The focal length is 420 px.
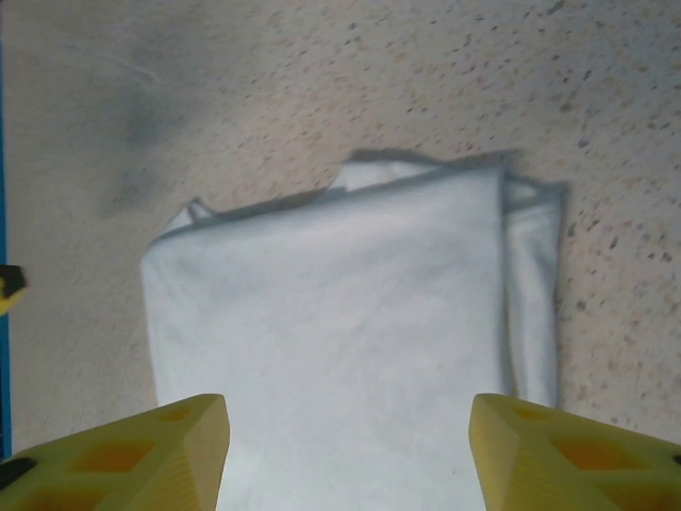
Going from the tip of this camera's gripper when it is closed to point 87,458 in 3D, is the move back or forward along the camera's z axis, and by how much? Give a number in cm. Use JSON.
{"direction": "back", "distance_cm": 2.6}

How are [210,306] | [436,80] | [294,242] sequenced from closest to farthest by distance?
[436,80], [294,242], [210,306]

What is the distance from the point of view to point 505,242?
0.19 m

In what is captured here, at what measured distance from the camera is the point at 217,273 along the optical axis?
0.28m

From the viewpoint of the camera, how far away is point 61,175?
1.565ft

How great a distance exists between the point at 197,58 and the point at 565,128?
0.904 feet

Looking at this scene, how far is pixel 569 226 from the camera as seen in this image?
0.18 metres

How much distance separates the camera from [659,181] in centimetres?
15.8

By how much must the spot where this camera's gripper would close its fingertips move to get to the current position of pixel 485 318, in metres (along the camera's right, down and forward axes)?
(0.066, -0.007, 0.103)

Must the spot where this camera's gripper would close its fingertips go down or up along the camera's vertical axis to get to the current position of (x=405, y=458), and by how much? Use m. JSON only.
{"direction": "down", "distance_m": 0.068}

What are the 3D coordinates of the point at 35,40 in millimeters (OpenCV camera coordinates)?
(-383, -273, 515)

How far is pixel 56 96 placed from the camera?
1.576 ft

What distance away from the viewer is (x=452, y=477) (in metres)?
0.20

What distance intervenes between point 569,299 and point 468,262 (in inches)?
1.81

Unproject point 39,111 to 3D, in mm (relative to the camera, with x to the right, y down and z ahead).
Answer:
(-375, -184, 511)

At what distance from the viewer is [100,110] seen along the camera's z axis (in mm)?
418

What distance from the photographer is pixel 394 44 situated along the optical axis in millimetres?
223

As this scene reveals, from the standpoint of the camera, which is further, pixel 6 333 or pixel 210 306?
pixel 6 333

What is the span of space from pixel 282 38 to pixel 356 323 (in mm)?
190

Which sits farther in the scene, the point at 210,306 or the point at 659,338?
the point at 210,306

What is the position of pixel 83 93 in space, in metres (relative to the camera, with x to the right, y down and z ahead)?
(-0.276, -0.178, 0.440)

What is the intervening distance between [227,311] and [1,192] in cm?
54.0

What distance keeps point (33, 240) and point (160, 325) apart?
0.34 metres

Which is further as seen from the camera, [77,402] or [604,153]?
[77,402]

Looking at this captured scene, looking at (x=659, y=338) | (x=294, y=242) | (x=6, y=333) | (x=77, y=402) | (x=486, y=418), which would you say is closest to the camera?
(x=486, y=418)

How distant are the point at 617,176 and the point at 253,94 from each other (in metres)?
0.23

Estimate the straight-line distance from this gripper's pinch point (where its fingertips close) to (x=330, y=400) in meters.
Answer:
0.15
